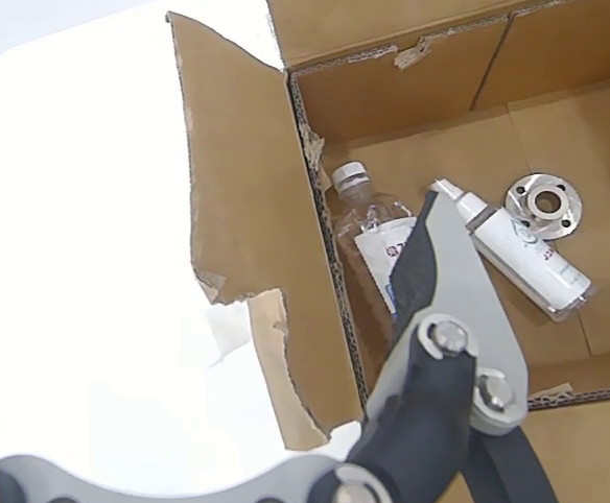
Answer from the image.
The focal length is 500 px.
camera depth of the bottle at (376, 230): 17 in.
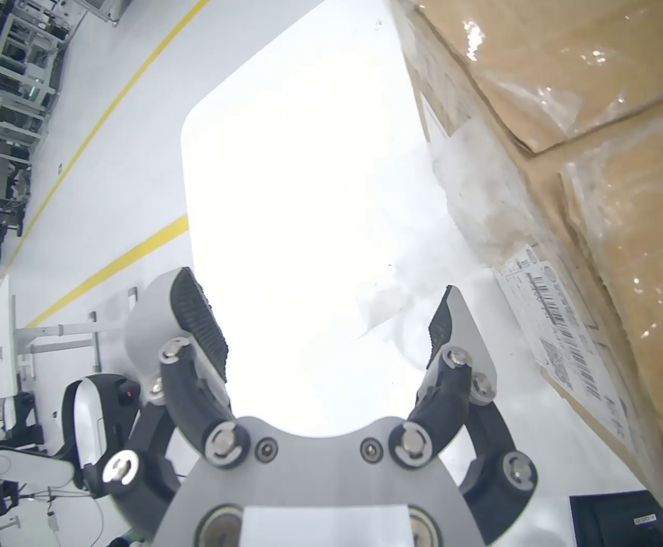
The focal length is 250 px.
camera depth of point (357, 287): 11 in.
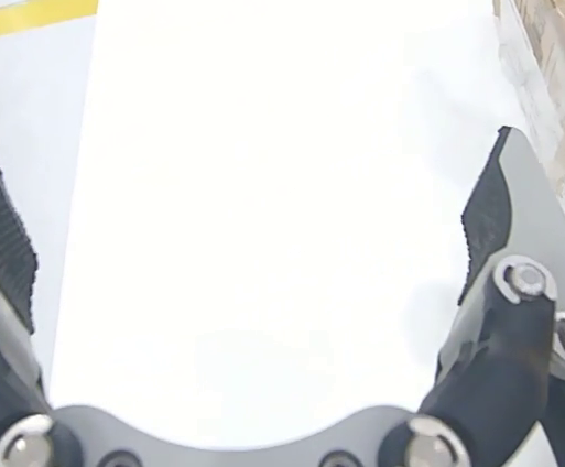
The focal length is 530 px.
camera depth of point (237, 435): 16 in.
